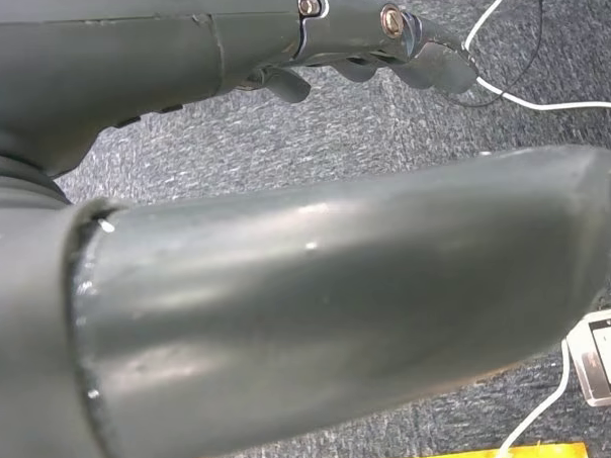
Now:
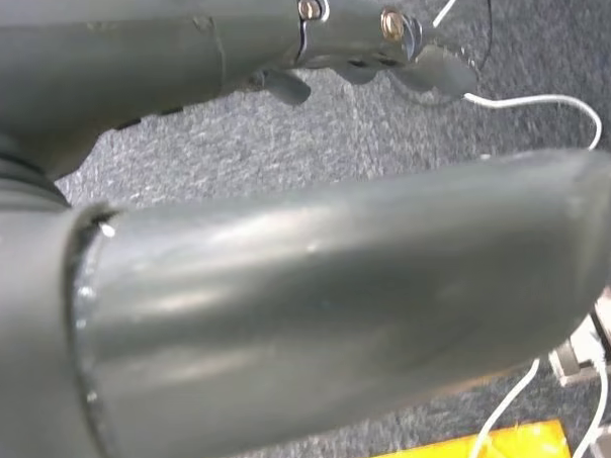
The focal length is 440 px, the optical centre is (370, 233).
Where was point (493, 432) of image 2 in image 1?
[513, 448]
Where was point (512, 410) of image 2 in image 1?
[535, 428]
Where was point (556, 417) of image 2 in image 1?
[582, 439]
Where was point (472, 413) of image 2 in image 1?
[494, 426]
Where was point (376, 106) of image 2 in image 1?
[414, 104]
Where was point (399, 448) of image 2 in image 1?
[415, 454]
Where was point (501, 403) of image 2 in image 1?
[524, 420]
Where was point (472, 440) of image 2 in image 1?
[492, 454]
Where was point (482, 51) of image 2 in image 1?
[528, 51]
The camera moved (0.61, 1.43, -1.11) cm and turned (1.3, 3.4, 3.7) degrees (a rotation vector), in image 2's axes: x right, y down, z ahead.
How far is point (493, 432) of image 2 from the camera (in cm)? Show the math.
Match in image 1: (513, 448)
Lens distortion: small
Without the rotation = (513, 448) rotated by (-1.3, -3.4, -3.7) degrees = (500, 448)
Shift in y = 448 - 432 = 16 px
Pixels from centre = 448 - 233 = 215 px
Depth = (focal length * move down - pixels from centre * move ahead) / shift = (440 * 1.43 - 215 * (-1.11)) / 16 = (629.2 - (-238.65)) / 16 = 867.85 / 16 = 54.2 cm
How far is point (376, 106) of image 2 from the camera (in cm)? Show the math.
Match in image 1: (414, 104)
Lens distortion: small
Without the rotation = (414, 104) rotated by (-1.3, -3.4, -3.7) degrees = (380, 114)
Shift in y = 114 - 106 = 8 px, too small to triangulate
Estimated depth ≈ 72.7 cm
